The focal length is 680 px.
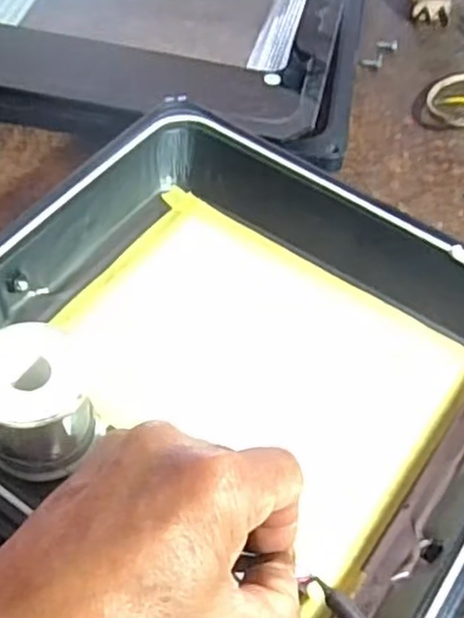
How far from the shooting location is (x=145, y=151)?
0.405 metres

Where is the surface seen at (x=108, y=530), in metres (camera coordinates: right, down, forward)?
(-0.039, 0.069, 0.203)

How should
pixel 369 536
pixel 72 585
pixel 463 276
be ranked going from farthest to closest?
pixel 463 276 → pixel 369 536 → pixel 72 585

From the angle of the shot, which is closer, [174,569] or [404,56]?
[174,569]

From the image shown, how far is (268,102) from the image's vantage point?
44.7 cm

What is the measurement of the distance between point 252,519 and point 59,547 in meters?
0.063

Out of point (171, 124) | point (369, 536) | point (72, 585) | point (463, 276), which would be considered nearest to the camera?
point (72, 585)

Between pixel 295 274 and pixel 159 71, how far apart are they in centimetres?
17.2

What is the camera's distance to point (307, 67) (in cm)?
47.3

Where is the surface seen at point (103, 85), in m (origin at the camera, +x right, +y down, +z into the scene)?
(-0.082, -0.139, 0.452)

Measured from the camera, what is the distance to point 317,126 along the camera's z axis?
450 millimetres

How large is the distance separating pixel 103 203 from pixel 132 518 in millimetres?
223

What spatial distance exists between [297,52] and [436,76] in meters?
0.111

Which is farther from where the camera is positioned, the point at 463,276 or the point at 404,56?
the point at 404,56

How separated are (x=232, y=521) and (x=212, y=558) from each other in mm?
13

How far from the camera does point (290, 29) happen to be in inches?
19.88

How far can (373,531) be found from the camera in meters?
0.301

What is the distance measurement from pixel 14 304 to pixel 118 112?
16.0 cm

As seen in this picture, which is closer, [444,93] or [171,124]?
[171,124]

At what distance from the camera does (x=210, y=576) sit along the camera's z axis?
20.6cm

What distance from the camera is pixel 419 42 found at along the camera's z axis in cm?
55.4

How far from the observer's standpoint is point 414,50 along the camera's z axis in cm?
54.7

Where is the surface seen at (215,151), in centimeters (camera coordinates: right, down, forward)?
(-1.1, -8.9, 41.3)
